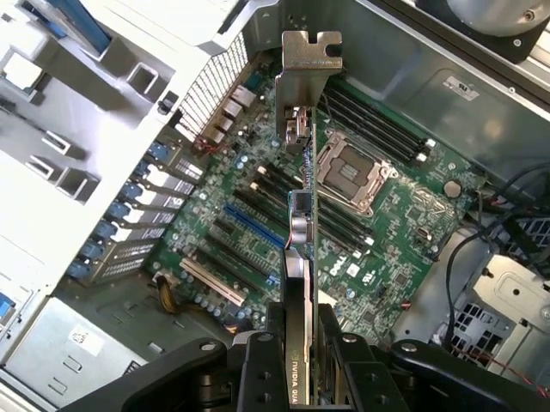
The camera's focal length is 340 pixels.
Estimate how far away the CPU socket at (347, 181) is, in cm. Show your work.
Physical size ≈ 6.5 cm
Edge pixels: (337, 199), (365, 153)
Size in the image = √((365 - 337)² + (199 - 153)²) = 54 px
Depth = focal length · physical size / size in the image = 340 · 6.5 / 54 = 40.9 cm
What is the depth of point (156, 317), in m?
0.332
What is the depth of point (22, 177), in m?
0.437
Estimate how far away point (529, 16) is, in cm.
40.4
